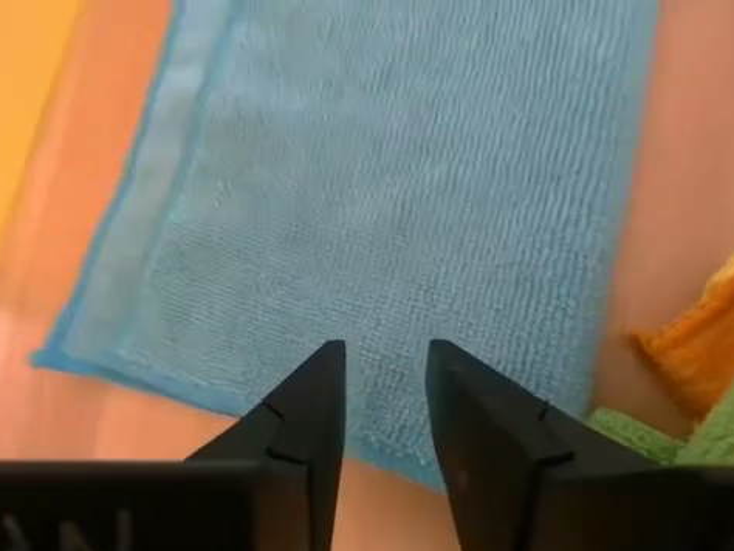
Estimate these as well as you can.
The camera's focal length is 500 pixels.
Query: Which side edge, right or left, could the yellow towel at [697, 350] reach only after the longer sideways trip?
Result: left
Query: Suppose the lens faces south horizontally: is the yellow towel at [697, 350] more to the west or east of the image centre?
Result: west
